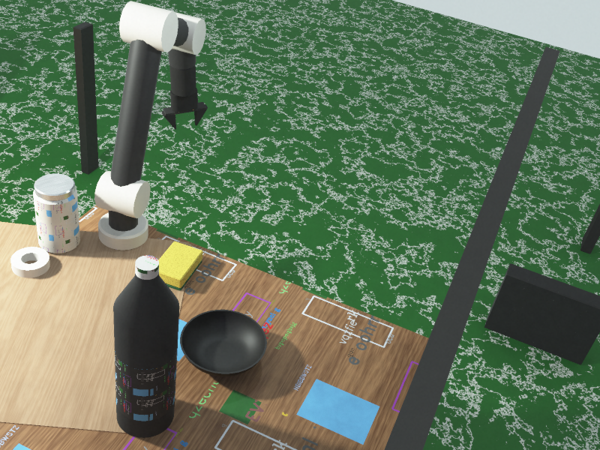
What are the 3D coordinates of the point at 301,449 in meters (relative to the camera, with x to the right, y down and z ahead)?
(0.003, 0.347, 1.066)

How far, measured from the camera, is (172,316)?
3.032 feet

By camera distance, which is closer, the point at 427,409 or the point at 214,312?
the point at 427,409

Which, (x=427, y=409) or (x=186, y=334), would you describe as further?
(x=186, y=334)

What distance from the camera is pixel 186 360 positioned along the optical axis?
1.17m

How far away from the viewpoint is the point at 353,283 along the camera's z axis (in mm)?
2595

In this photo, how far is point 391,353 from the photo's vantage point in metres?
1.25

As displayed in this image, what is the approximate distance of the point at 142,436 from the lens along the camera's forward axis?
1040 millimetres

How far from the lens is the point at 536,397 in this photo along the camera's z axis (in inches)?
89.24

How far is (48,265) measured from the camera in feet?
4.25

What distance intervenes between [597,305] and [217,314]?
5.074 ft

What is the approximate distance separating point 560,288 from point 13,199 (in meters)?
2.06

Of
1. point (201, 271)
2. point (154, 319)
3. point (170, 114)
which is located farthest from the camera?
point (170, 114)

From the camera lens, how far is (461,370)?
7.606 feet

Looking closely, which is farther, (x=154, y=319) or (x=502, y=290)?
(x=502, y=290)

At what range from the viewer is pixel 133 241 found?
1.36 m

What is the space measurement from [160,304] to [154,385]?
14.2 cm

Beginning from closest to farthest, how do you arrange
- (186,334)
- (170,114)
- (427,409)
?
(427,409)
(186,334)
(170,114)

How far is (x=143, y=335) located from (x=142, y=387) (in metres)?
0.10

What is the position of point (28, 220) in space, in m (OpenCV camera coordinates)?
(-1.030, -0.016, 2.617)

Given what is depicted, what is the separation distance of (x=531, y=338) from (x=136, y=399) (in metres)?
1.80

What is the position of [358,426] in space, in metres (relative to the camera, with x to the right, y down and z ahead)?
(0.094, 0.326, 1.116)

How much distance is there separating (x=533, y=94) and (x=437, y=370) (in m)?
0.49
